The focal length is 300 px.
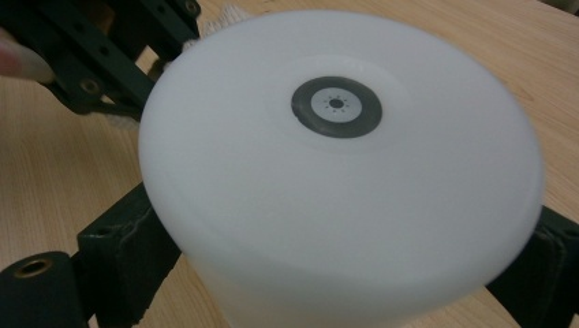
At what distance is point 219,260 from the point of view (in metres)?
0.044

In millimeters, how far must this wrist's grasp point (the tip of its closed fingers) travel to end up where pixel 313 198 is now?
65

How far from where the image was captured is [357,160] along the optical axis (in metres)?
0.052

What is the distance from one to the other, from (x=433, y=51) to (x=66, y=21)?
4.69 inches

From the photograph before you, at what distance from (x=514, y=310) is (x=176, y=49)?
0.150 meters

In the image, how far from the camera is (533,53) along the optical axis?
29.0 cm

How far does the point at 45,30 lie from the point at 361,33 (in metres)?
0.105

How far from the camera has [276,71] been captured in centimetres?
6.5

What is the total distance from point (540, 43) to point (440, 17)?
0.330 feet

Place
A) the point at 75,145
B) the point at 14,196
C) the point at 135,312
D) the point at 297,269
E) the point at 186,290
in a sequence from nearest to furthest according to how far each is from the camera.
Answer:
the point at 297,269
the point at 135,312
the point at 186,290
the point at 14,196
the point at 75,145

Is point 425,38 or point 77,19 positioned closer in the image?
point 425,38

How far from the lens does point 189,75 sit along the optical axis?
0.064 meters

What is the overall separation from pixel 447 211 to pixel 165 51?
13.7 cm

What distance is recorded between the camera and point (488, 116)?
0.061 m

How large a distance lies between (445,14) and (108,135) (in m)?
0.365

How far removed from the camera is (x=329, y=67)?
0.066 meters

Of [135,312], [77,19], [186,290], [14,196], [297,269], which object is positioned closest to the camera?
[297,269]

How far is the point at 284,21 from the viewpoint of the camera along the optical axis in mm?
77

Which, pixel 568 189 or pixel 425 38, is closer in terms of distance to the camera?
pixel 425 38

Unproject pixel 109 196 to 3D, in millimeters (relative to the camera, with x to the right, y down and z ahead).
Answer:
(-113, 20, 187)

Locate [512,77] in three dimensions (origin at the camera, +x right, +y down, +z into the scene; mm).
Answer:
(203, -79, 266)

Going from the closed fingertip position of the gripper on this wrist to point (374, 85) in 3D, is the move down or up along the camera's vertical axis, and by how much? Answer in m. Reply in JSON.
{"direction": "up", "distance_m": 0.025}

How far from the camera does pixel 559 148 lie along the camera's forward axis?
21.6cm

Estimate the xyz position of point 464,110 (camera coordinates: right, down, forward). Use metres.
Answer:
(0.037, -0.011, 0.061)

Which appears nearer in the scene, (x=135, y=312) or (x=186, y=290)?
(x=135, y=312)

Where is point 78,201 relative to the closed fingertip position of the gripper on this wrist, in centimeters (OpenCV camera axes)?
(-14.1, 1.5, 7.3)

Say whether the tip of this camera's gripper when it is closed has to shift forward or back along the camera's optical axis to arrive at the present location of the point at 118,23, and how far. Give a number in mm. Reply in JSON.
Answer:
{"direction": "forward", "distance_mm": 26}
